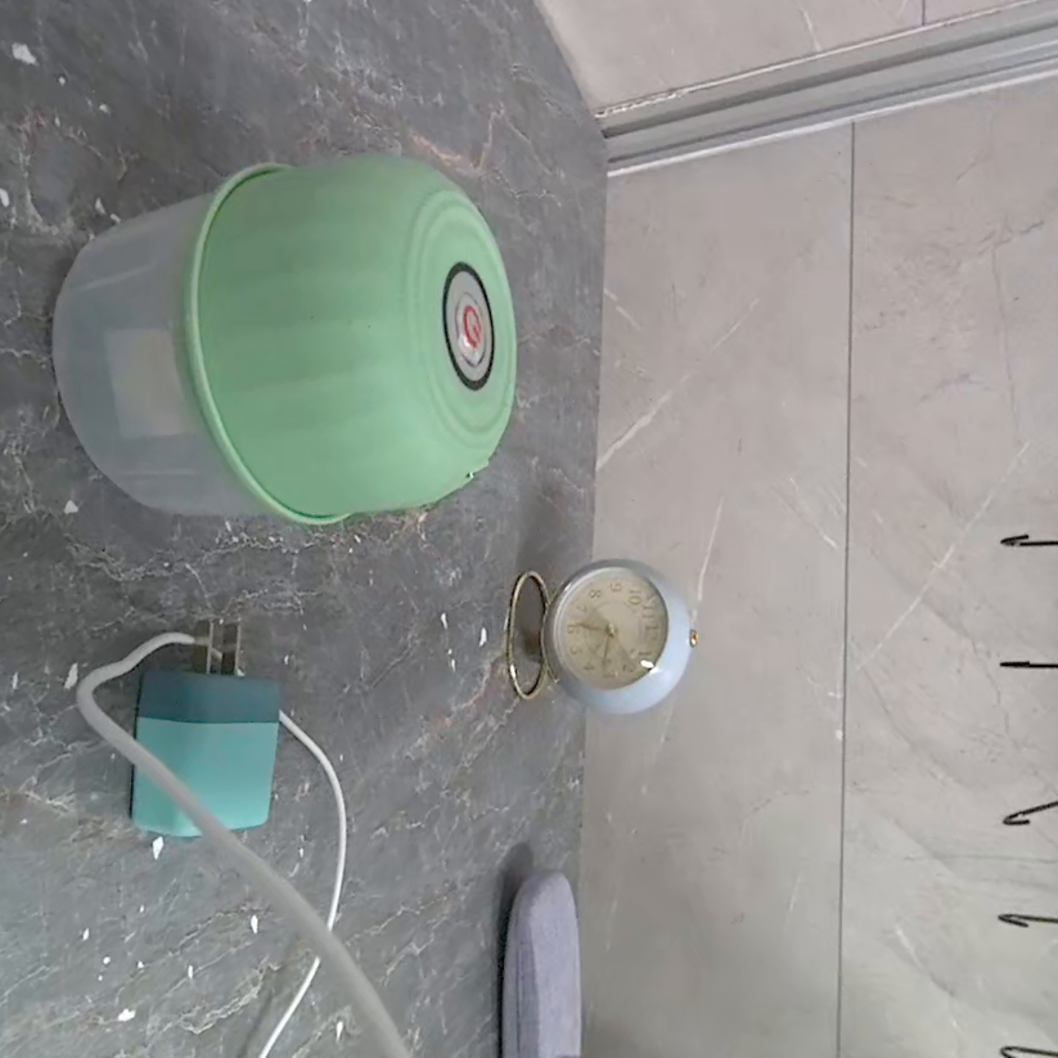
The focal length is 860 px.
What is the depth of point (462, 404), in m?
0.219
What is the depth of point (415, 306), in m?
0.199
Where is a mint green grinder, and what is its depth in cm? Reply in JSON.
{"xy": [278, 325], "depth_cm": 19.9}
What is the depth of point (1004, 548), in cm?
58.7
